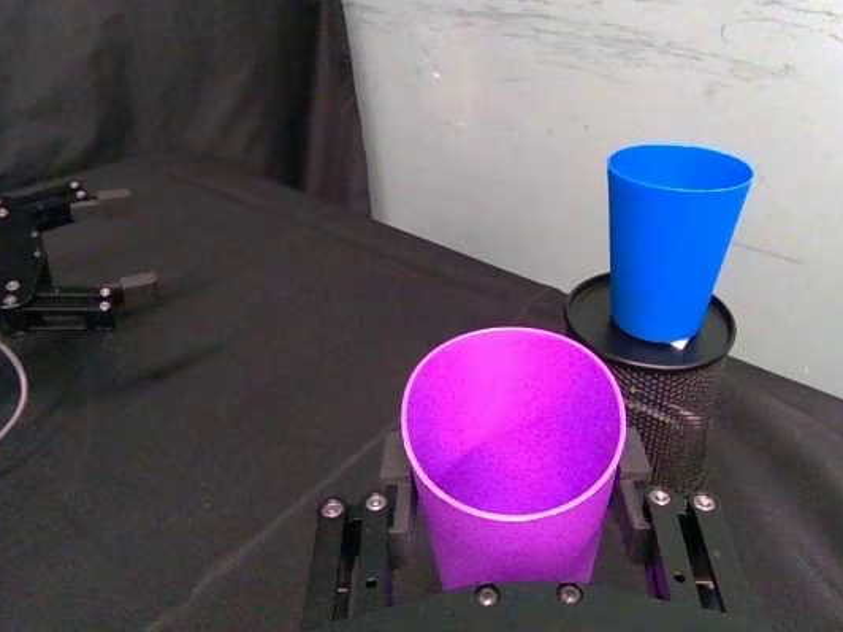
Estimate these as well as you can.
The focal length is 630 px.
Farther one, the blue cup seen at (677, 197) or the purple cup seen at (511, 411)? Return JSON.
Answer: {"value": "blue cup"}
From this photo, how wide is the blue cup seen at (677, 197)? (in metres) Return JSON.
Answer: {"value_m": 0.051}
